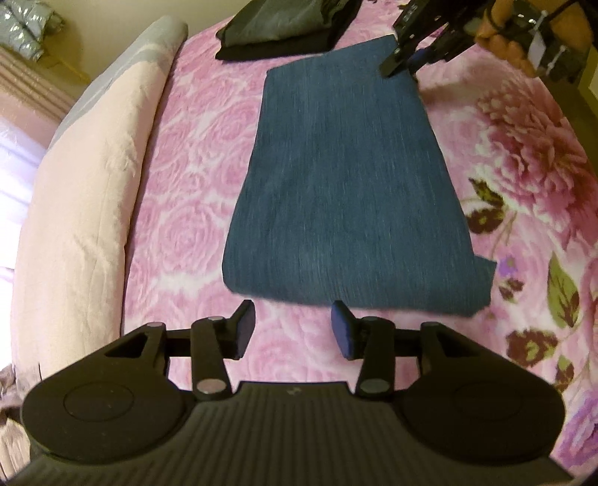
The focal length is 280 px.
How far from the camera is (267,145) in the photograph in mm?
321

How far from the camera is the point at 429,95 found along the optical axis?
1.023 feet

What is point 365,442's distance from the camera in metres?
0.043

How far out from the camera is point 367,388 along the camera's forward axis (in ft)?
0.199

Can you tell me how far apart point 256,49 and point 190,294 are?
494 mm

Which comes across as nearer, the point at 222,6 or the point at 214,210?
the point at 214,210

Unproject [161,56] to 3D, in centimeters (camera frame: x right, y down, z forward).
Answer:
(-36.8, -51.4, 59.6)

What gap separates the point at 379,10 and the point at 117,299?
2.451 feet

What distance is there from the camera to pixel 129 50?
66.2 centimetres

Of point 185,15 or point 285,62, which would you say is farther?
point 185,15

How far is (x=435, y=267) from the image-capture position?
8.13 inches

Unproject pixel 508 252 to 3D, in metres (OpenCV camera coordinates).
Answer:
(0.218, 0.013, 0.221)

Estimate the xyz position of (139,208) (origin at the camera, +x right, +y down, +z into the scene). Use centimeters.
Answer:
(-29.7, -6.0, 48.4)

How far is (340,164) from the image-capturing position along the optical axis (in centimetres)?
27.1

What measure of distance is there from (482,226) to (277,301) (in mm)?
239

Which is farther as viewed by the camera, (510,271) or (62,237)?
(62,237)

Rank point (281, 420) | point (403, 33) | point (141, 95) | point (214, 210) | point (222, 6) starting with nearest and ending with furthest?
point (281, 420), point (403, 33), point (214, 210), point (141, 95), point (222, 6)

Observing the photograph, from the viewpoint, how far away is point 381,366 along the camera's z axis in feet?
0.228

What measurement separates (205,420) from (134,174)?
54.1 centimetres

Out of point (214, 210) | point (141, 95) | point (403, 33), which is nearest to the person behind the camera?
point (403, 33)

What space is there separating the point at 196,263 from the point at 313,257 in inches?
7.96

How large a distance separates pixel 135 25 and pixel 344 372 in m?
2.066

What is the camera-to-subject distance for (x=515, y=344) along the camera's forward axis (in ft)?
0.625
